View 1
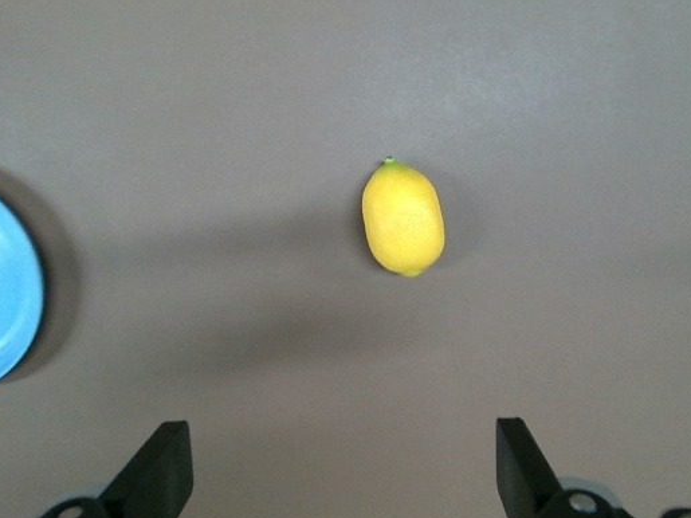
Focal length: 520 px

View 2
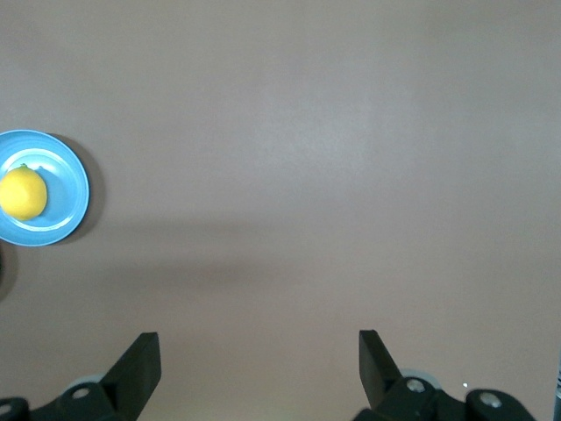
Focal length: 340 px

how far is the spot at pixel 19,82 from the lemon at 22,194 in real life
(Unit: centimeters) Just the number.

19.8

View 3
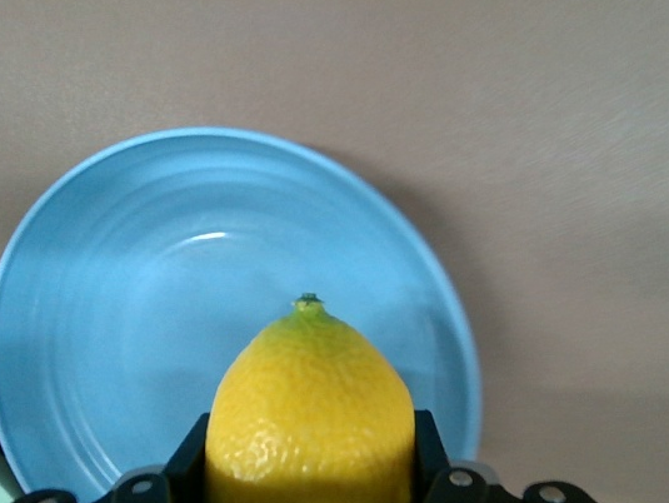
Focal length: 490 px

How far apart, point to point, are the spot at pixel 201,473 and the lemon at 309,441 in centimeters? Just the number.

3.5

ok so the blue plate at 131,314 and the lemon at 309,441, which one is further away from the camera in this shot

blue plate

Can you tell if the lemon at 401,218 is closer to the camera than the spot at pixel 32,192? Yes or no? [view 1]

yes

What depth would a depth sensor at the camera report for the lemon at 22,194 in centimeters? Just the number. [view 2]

54.1

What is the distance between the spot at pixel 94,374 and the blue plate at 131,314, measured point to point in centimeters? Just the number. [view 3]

3.5

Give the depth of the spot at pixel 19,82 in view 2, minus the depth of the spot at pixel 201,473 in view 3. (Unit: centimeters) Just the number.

44.7

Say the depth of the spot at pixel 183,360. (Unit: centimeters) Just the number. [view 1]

46.9

